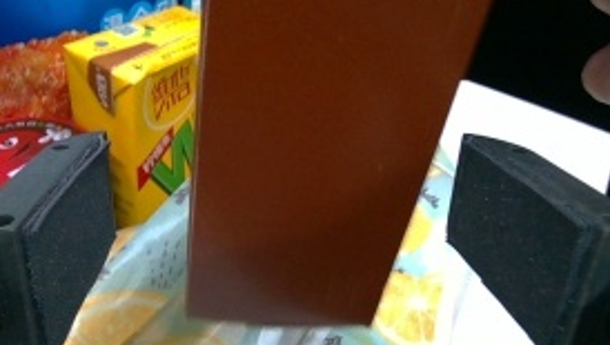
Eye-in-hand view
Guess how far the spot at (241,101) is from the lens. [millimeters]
89 mm
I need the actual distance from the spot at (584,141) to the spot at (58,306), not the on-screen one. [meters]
0.400 m
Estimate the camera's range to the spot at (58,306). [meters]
0.074 m
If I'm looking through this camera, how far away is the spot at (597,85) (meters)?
0.141 m
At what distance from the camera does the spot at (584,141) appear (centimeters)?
38.5 cm
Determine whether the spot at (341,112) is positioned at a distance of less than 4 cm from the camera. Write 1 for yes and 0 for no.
0
